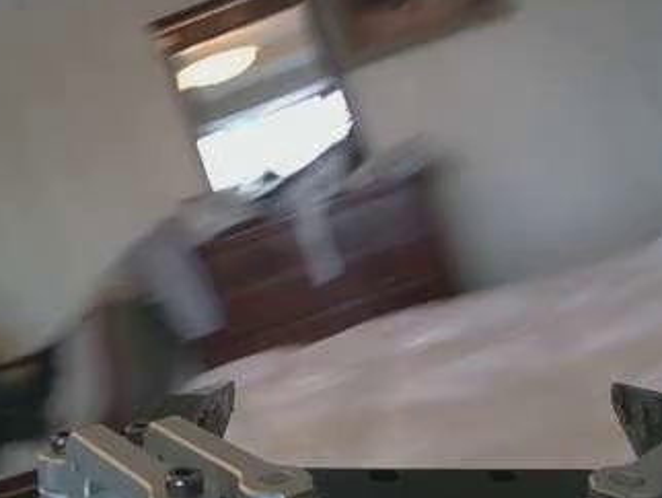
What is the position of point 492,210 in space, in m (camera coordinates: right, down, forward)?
(0.731, -0.172, 3.588)

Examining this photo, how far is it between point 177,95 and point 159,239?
76.1 centimetres

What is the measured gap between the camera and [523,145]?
11.588 feet

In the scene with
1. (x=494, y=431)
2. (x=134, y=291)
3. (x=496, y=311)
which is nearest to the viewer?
(x=494, y=431)

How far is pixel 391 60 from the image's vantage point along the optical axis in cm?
357.0

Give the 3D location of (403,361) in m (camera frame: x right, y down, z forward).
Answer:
(0.126, 0.190, 1.373)

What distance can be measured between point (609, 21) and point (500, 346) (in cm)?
263.6

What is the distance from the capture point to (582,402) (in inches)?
35.45

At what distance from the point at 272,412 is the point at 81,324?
202.4 cm

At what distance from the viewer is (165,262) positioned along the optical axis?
328.7 centimetres

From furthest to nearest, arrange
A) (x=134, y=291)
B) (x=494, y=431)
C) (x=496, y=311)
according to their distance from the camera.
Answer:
1. (x=134, y=291)
2. (x=496, y=311)
3. (x=494, y=431)

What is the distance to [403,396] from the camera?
1180 millimetres

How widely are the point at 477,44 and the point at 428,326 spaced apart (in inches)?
89.23

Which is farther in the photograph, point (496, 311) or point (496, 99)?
point (496, 99)

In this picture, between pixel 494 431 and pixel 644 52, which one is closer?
pixel 494 431

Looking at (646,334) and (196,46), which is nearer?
(646,334)

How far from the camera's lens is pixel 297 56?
359.3 centimetres

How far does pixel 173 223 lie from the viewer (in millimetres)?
3370

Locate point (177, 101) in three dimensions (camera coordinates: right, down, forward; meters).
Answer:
(-0.694, -0.676, 3.722)

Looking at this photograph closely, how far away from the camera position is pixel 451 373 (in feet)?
3.912

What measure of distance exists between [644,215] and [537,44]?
0.895m

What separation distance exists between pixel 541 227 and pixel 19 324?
251.8 centimetres

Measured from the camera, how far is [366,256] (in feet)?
10.533
